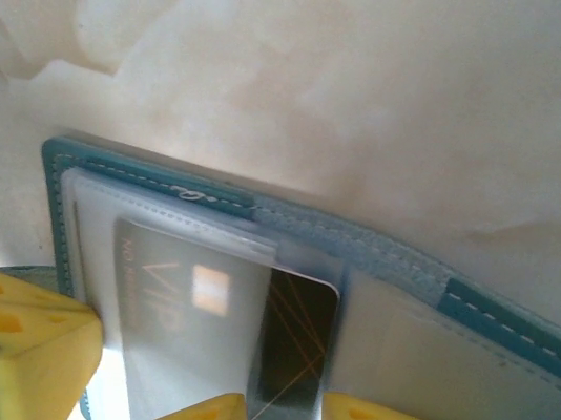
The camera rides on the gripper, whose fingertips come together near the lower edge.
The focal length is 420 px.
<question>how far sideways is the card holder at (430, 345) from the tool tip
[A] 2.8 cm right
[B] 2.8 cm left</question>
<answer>A</answer>
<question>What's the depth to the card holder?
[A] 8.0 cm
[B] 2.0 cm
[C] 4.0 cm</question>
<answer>A</answer>
